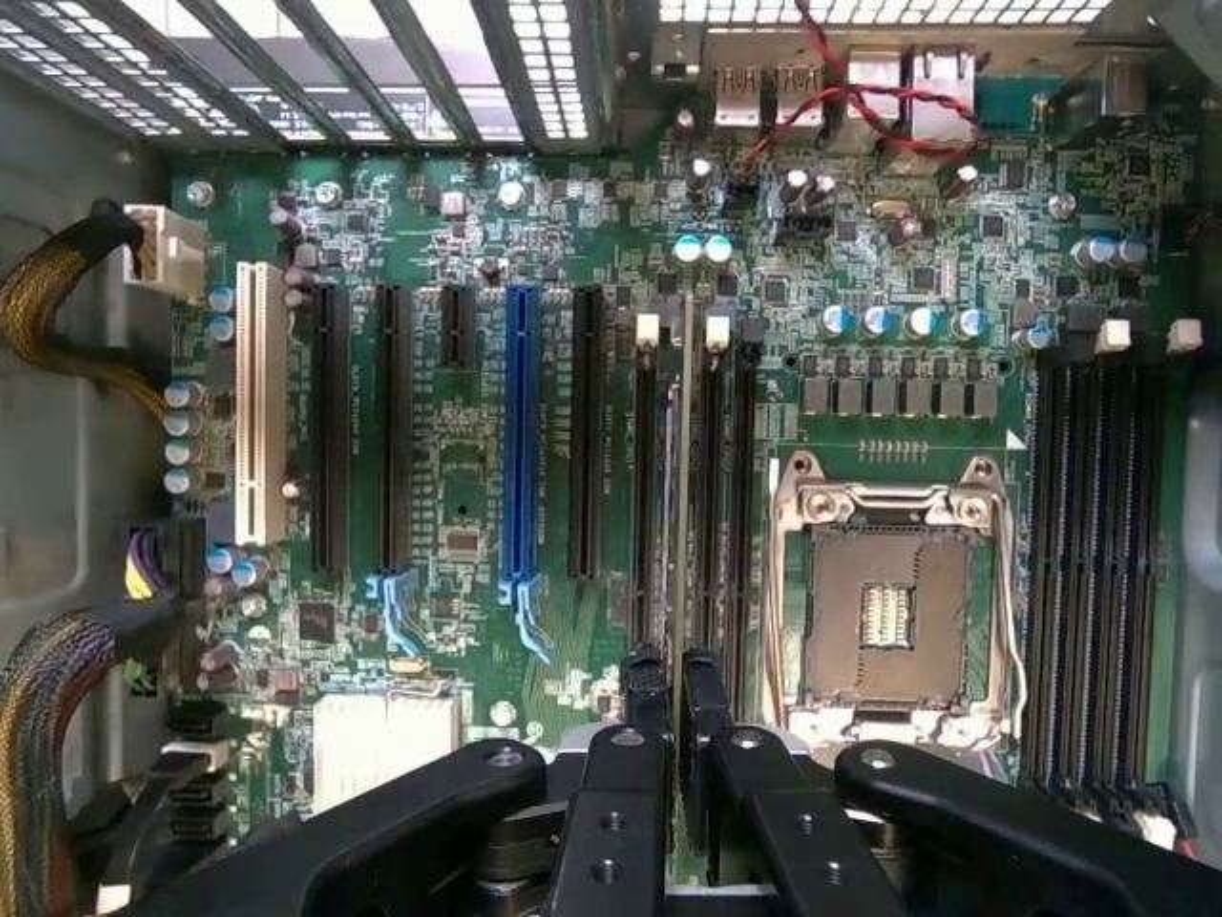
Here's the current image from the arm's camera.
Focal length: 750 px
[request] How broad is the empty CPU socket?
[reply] ~4.8 centimetres
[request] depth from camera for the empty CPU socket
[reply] ~23.6 centimetres
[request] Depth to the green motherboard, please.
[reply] ~24.1 centimetres
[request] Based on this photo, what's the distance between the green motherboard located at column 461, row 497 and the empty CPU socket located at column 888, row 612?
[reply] ~14.0 centimetres
